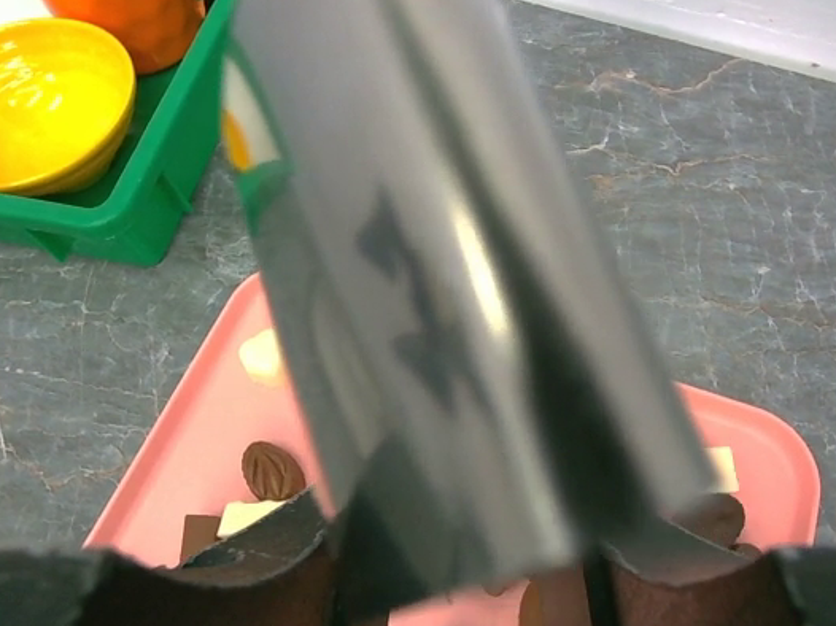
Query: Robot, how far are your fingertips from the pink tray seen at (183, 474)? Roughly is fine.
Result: 21cm
